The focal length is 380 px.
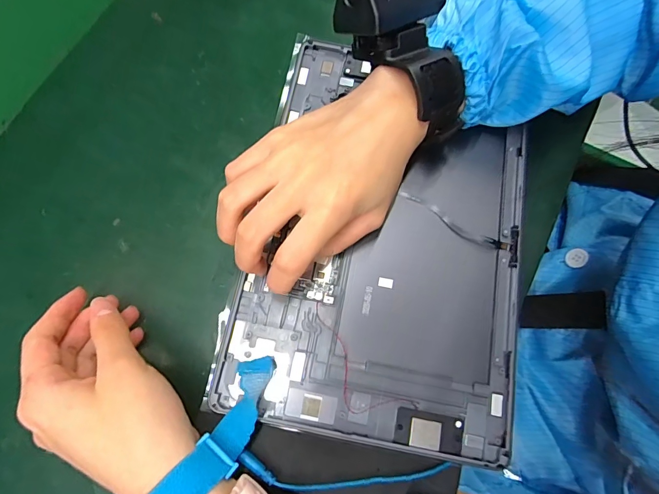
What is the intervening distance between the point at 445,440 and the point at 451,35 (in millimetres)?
234

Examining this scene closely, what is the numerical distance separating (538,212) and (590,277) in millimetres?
148

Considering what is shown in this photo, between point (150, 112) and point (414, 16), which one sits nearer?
point (414, 16)

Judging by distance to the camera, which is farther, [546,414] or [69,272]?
[546,414]

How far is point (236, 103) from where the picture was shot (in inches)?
11.62

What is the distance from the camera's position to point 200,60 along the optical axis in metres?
0.30

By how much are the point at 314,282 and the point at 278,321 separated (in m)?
0.03

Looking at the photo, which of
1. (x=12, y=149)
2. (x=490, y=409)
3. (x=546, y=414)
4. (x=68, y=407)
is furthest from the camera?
(x=546, y=414)

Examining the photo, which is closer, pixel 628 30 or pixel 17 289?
pixel 628 30

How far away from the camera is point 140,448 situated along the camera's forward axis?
17.5 centimetres

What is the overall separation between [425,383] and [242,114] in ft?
0.75

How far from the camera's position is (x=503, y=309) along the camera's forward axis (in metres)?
0.23

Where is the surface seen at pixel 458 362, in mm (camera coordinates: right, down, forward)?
(77, 69, 228)

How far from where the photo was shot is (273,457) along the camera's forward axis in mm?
214

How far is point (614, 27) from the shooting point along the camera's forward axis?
232 millimetres

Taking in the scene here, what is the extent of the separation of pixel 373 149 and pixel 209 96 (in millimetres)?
159

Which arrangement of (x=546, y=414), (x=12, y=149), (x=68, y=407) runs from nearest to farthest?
(x=68, y=407), (x=12, y=149), (x=546, y=414)

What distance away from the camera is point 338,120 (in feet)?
0.71

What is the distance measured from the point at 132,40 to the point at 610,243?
467mm

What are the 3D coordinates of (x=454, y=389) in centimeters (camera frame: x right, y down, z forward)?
(7.3, 8.2, 22.1)

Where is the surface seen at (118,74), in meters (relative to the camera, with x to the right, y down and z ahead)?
(-0.164, -0.134, 0.297)

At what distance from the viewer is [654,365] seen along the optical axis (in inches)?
8.89

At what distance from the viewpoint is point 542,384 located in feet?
1.13
